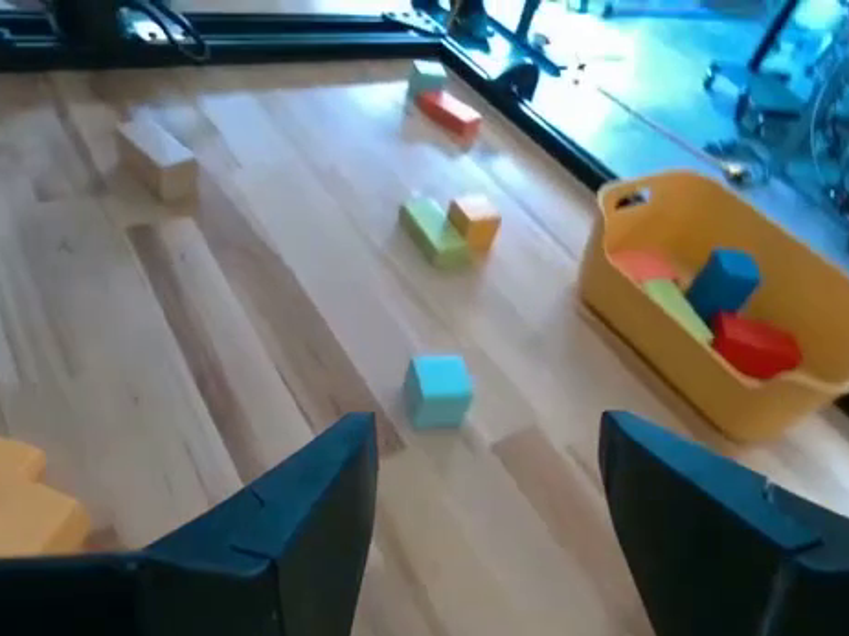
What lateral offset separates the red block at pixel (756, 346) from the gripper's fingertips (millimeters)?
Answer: Right 211 millimeters
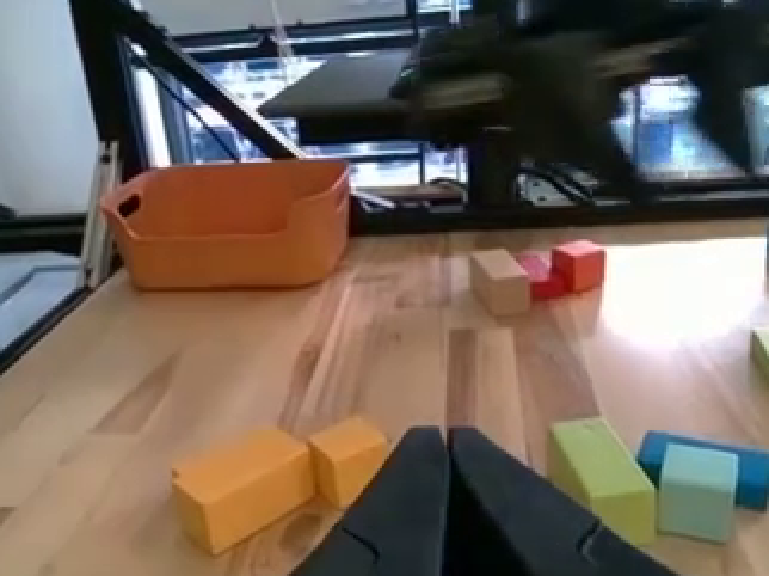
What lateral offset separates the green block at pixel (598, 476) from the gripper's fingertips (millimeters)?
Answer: Right 84 millimeters
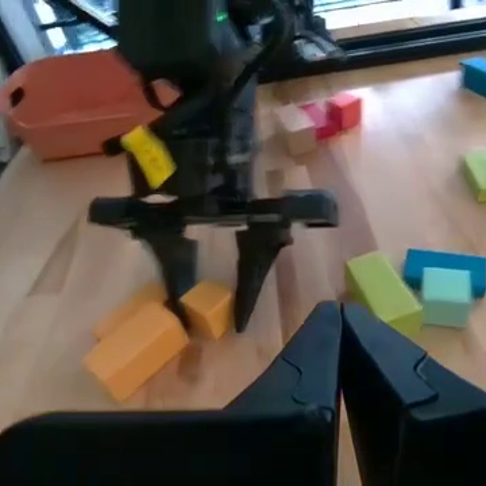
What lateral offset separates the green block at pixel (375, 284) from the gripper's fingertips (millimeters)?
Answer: Right 39 millimeters
